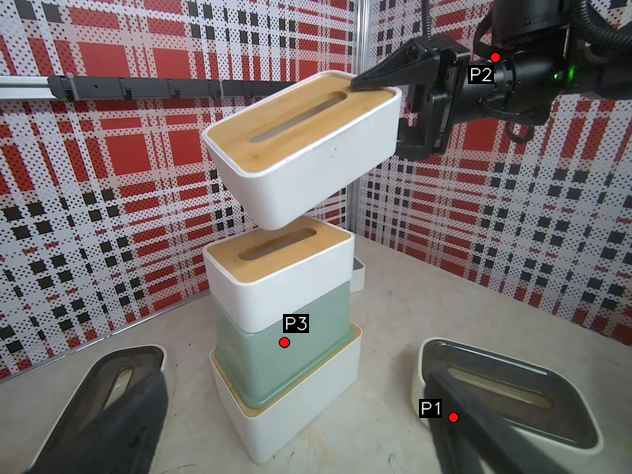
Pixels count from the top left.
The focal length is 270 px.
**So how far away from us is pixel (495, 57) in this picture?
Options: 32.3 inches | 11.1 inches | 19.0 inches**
11.1 inches

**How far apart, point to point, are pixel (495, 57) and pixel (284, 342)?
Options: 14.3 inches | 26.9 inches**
14.3 inches

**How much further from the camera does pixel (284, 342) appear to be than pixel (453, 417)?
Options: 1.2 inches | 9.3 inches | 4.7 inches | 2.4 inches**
9.3 inches

